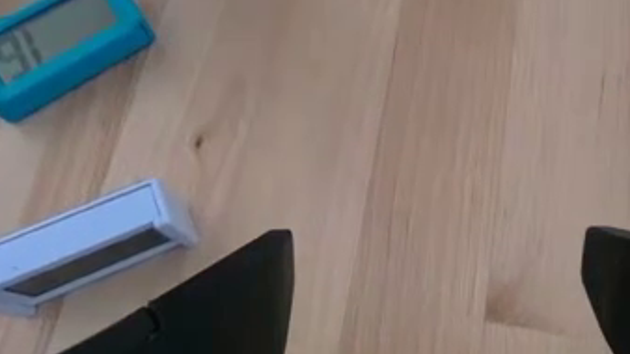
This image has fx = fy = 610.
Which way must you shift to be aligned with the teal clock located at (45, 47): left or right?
Left
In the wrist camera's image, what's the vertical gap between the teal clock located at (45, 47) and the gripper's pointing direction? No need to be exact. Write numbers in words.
Up by fifteen millimetres
